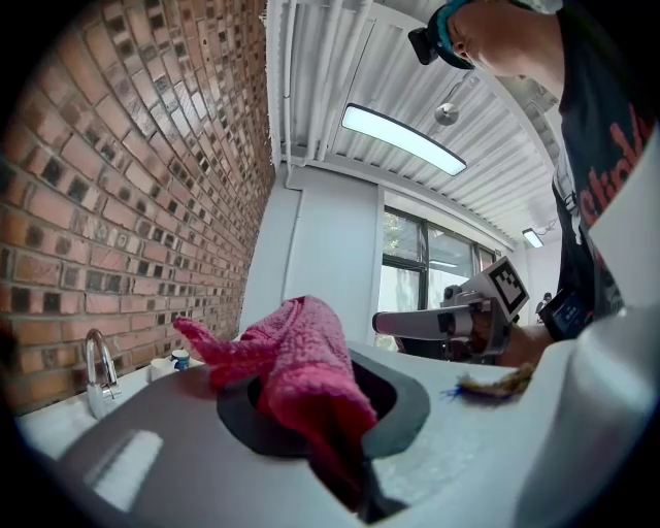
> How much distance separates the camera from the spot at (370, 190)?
Around 194 centimetres
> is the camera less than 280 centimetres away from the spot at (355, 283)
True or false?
True
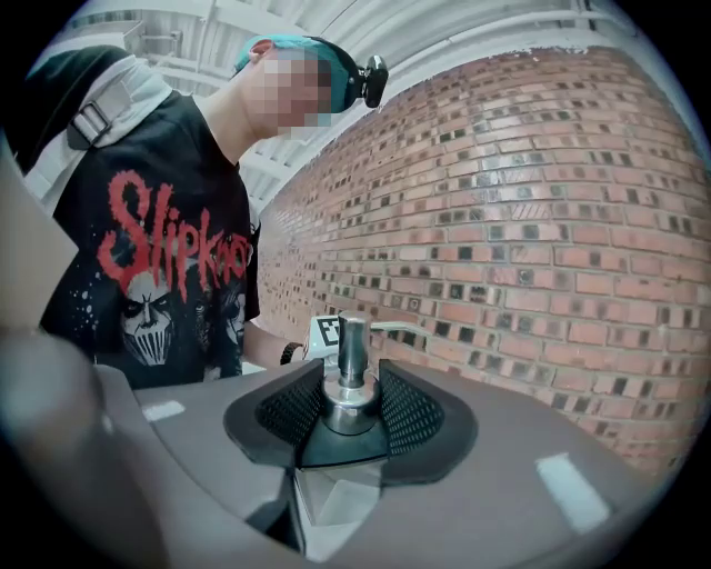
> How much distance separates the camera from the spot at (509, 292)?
Around 36 centimetres
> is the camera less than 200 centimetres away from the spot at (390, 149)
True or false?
True
